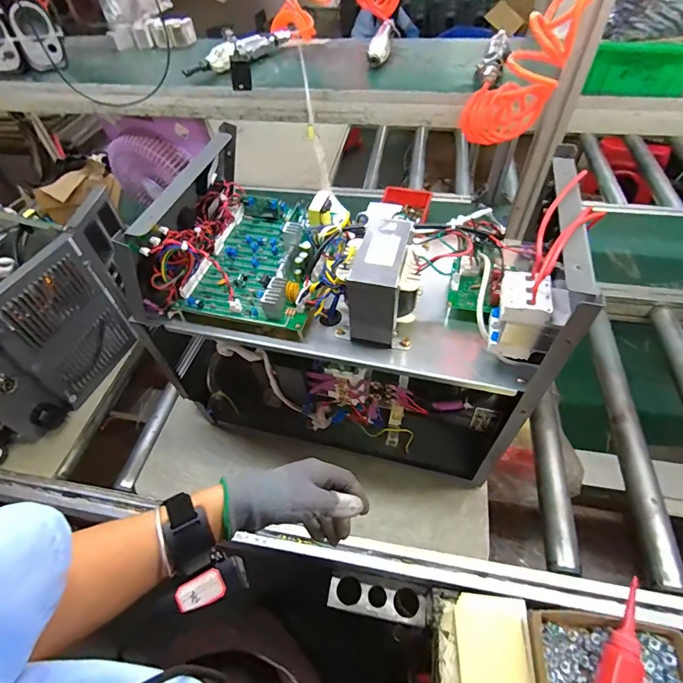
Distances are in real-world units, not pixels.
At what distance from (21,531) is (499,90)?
737 millimetres

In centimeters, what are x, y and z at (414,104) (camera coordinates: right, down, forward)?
(13.4, -43.2, 72.9)

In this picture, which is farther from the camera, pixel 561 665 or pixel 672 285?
pixel 672 285

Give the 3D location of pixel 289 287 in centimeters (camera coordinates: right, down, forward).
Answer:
(-6.4, -6.7, 49.4)

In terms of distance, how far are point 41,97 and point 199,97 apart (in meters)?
0.399

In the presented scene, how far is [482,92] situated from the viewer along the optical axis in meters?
0.634

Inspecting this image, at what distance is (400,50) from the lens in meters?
0.800

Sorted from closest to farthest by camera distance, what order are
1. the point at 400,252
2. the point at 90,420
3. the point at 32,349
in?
the point at 400,252 → the point at 32,349 → the point at 90,420

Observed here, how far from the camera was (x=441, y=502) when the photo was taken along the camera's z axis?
2.143 ft

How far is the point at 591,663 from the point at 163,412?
0.778m

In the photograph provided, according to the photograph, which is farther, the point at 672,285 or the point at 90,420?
the point at 672,285

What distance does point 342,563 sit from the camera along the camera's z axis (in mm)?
628

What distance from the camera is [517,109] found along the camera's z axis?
0.612 meters

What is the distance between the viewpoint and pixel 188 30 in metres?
0.917

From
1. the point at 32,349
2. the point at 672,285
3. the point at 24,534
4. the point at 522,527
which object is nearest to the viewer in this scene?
the point at 24,534

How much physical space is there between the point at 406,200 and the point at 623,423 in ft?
2.433

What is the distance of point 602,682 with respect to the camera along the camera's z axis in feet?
1.513

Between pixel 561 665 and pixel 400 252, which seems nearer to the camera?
pixel 400 252

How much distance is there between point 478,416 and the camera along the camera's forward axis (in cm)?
56.5

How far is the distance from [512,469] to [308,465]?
579 millimetres

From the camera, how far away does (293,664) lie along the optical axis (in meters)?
0.605

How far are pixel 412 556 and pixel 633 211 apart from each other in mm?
1088

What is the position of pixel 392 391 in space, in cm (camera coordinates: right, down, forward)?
(7.4, 7.3, 57.7)
